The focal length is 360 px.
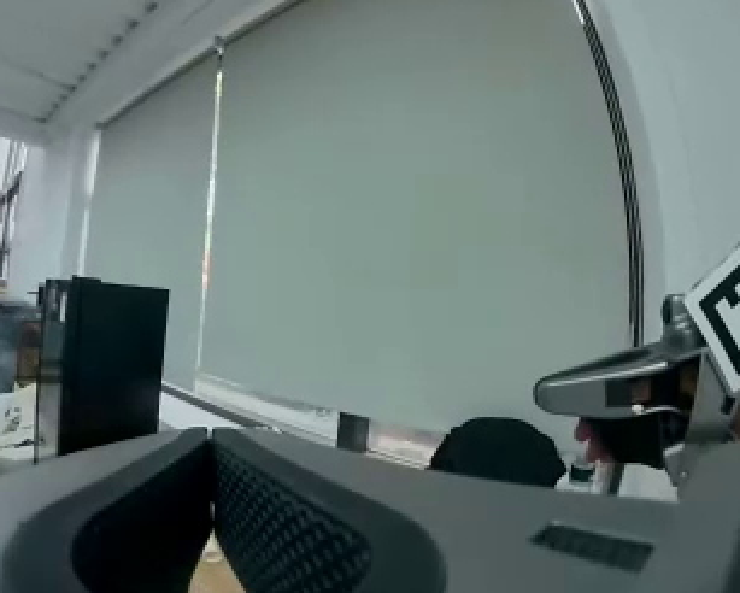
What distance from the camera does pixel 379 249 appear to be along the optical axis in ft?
4.465

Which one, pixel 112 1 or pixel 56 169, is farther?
pixel 56 169

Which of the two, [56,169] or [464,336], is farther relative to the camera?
[56,169]

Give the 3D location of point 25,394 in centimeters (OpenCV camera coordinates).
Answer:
(-193.5, 67.3, 148.2)

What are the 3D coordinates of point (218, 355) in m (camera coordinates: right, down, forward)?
(-0.711, 0.304, 1.667)

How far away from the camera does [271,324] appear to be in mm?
1542

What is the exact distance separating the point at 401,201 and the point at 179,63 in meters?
1.789

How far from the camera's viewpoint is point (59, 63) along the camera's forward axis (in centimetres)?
183.0

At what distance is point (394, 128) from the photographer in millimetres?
1338

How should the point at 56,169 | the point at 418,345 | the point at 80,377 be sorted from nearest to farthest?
the point at 80,377 < the point at 418,345 < the point at 56,169

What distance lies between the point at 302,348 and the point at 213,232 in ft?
2.556

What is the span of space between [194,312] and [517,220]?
1507 mm

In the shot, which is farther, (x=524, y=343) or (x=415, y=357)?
(x=415, y=357)

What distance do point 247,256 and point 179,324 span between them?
606 mm

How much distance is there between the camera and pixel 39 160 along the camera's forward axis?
278.3 centimetres

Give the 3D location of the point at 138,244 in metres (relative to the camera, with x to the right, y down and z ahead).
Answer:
(-1.474, -0.328, 2.024)

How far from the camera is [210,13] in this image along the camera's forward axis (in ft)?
5.127

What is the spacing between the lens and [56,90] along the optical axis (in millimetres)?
2153

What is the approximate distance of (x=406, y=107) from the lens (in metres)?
1.316

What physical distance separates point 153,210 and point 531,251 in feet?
6.701

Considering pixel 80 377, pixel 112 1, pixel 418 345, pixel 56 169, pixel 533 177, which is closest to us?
pixel 80 377

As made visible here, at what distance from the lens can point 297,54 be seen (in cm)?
152.1

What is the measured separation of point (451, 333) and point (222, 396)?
3.632 feet
